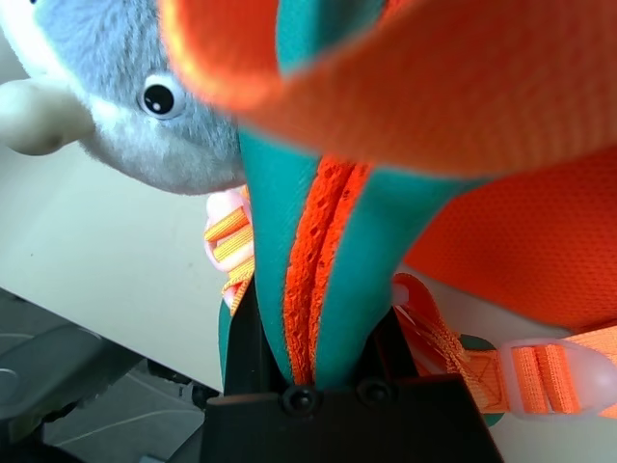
<question>Depth of the teal fabric at 337,281 from the viewer (m)?</question>
<answer>0.067</answer>
<question>Depth of the spot at pixel 284,331 from the viewer (m)?</question>
<answer>0.075</answer>
<question>Depth of the spot at pixel 211,370 from the viewer (m)?</question>
<answer>0.213</answer>
<question>Depth of the spot at pixel 342,418 from the viewer (m)?</question>
<answer>0.069</answer>
<question>Depth of the spot at pixel 291,436 from the viewer (m)?</question>
<answer>0.066</answer>
<question>Depth of the spot at pixel 348,232 from the viewer (m)?</question>
<answer>0.062</answer>
<question>In this picture, how far from the camera is the spot at pixel 262,422 (m)?</question>
<answer>0.068</answer>
